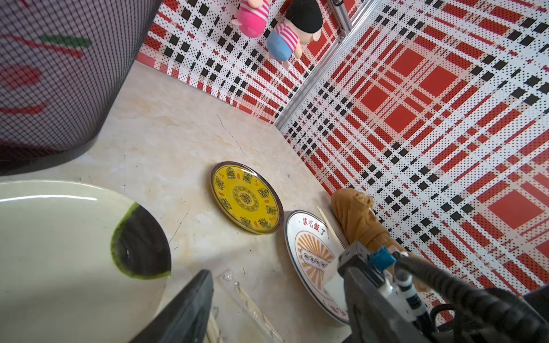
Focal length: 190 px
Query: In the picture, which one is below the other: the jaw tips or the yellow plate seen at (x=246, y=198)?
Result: The jaw tips appear below the yellow plate seen at (x=246, y=198) in the picture.
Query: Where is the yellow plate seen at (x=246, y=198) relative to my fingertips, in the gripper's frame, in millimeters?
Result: Move 55 mm left, 113 mm down and 227 mm forward.
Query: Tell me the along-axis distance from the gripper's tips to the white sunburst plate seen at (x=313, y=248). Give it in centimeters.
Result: 20.8 cm ahead.
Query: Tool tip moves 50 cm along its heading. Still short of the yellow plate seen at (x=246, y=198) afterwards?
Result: no
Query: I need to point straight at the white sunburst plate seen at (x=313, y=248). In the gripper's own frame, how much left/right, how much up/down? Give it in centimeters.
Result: Go 7.0 cm right and 20.9 cm down.
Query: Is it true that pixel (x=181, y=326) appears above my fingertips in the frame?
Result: No.
